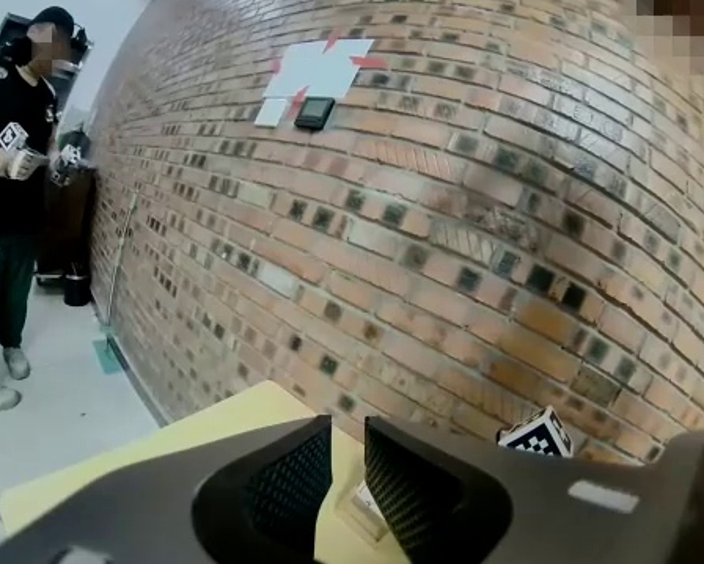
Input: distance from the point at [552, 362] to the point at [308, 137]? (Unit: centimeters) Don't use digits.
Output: seventy-three centimetres
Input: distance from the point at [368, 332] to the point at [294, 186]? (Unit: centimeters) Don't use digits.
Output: thirty-nine centimetres
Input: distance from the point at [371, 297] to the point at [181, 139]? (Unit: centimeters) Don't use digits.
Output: one hundred three centimetres
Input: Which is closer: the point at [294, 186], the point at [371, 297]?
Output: the point at [371, 297]
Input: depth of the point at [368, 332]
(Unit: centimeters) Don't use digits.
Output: forty-nine centimetres
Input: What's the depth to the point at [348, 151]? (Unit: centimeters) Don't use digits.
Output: fifty-one centimetres
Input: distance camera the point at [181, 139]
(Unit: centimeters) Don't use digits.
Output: seventy-nine centimetres
